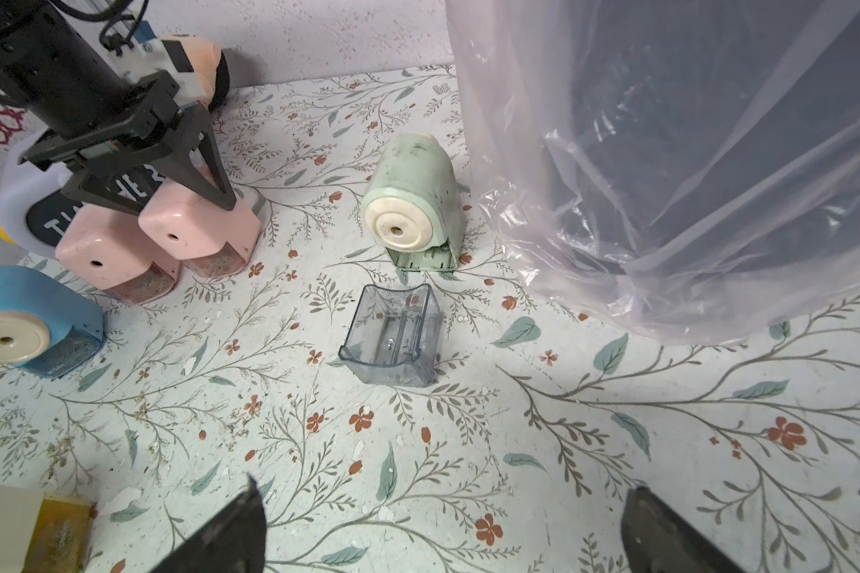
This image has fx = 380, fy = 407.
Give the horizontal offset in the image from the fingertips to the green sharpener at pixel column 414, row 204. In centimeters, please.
About 2.3 centimeters left.
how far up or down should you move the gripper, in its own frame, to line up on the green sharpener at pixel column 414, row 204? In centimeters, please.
It's 3.2 centimeters up in the gripper's frame.
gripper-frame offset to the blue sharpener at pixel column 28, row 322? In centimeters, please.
Move 34.8 centimeters left, 6.4 centimeters down and 20.4 centimeters forward.
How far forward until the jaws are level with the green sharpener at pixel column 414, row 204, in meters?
Looks like 0.181 meters.
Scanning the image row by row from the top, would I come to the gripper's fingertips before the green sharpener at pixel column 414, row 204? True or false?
False.
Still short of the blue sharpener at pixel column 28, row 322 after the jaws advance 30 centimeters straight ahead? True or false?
false
